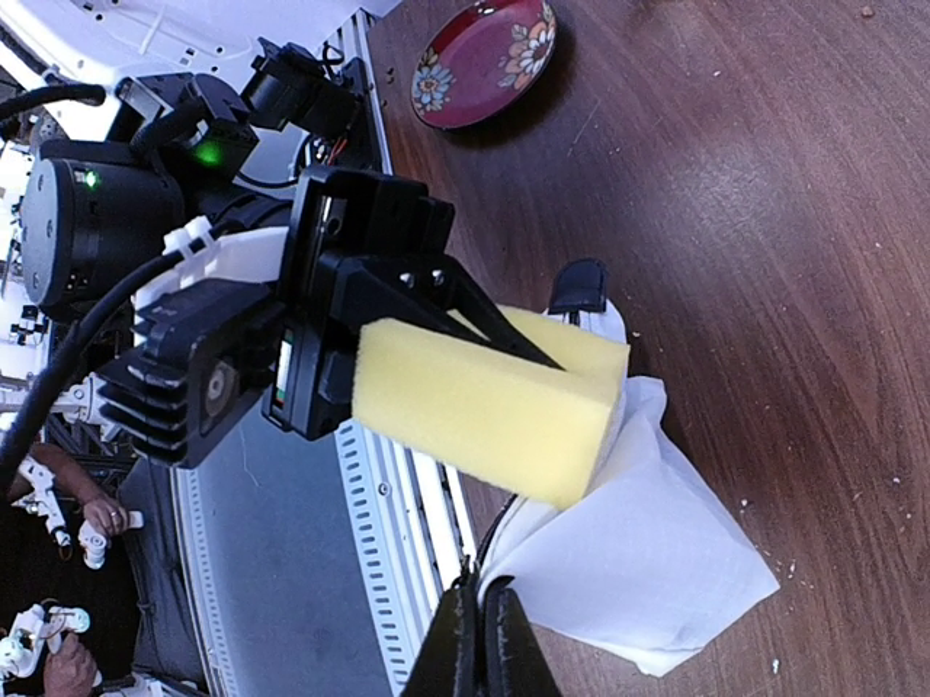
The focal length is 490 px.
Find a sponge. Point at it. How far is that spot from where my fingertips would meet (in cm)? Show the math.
Where the fingertips would meet: at (480, 609), depth: about 9.2 cm
Sponge: at (520, 424), depth: about 12.0 cm
Forward = object depth - fingertip depth = 12.0 - 9.2 = 2.8 cm
Right of the fingertips: about 1.0 cm
Down from the fingertips: about -3.5 cm
Straight-line distance = sqrt(forward^2 + right^2 + down^2) = sqrt(2.8^2 + 1.0^2 + (-3.5)^2) = 4.6 cm
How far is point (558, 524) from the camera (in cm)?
10.5
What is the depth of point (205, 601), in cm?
57.1
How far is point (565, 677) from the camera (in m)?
0.278
